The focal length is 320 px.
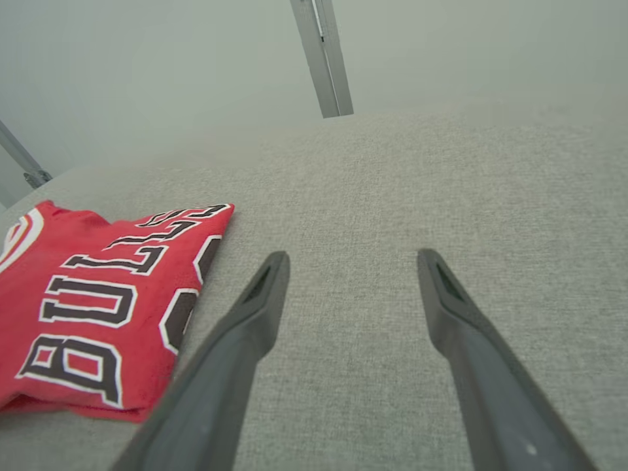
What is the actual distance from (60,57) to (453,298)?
1062 mm

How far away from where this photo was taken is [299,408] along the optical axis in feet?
0.488

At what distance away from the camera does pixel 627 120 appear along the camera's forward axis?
0.231 meters

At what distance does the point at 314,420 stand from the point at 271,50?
69.6 cm

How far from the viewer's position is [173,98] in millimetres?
797

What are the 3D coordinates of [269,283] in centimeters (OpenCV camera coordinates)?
(-1.3, 1.4, 9.5)

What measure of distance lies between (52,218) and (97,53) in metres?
0.681

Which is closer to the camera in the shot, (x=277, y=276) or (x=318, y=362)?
(x=277, y=276)

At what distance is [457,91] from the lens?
611 mm

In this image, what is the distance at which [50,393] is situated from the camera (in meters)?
0.167

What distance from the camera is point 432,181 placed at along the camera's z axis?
0.231 meters

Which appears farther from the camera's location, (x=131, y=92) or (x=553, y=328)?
(x=131, y=92)

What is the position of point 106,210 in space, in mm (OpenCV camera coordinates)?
(-216, -26, 352)

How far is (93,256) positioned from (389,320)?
0.634ft

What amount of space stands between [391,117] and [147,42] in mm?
644

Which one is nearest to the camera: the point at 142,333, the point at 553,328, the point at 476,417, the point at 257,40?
the point at 476,417

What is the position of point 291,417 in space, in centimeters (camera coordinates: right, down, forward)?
(-1.0, 8.2, 14.7)

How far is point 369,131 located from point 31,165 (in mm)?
1230

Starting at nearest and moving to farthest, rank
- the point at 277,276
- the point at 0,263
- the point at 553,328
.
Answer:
the point at 277,276
the point at 553,328
the point at 0,263

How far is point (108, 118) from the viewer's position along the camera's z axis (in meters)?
0.894

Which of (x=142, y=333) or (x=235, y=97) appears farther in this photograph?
(x=235, y=97)

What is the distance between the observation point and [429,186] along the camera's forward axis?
0.229 metres

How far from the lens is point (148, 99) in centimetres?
81.8
